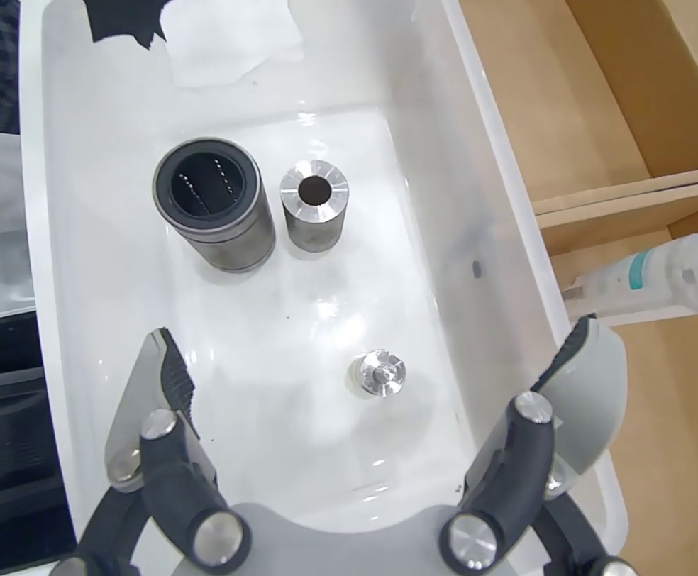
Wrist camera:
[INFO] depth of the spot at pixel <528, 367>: 6.1 in
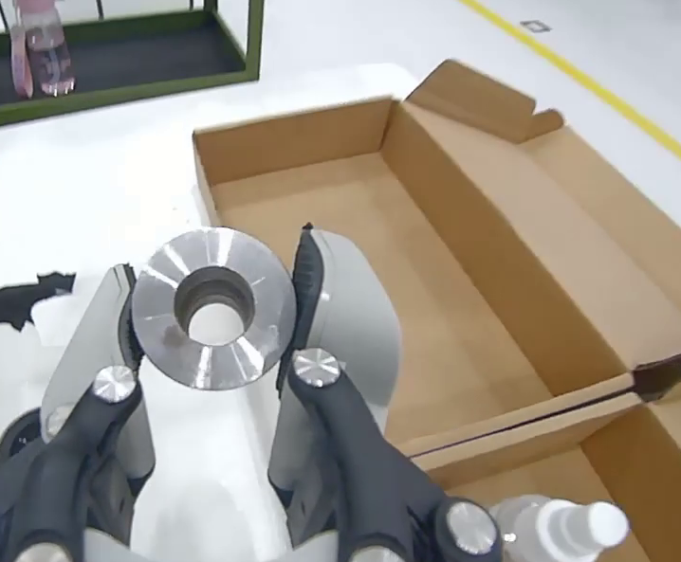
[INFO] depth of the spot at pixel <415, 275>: 16.4 in
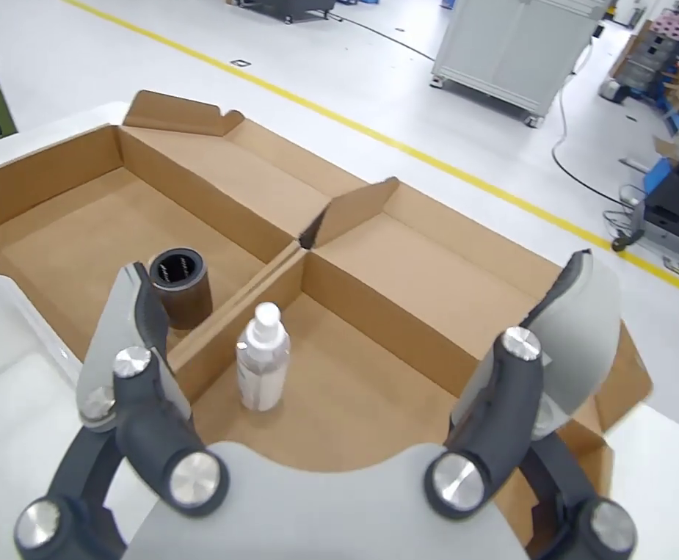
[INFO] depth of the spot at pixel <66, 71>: 73.6 in
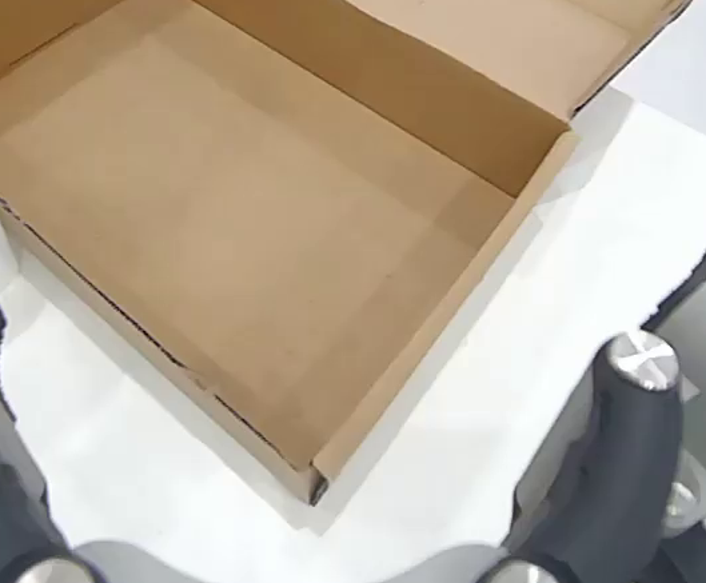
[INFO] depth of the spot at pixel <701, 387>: 3.6 in
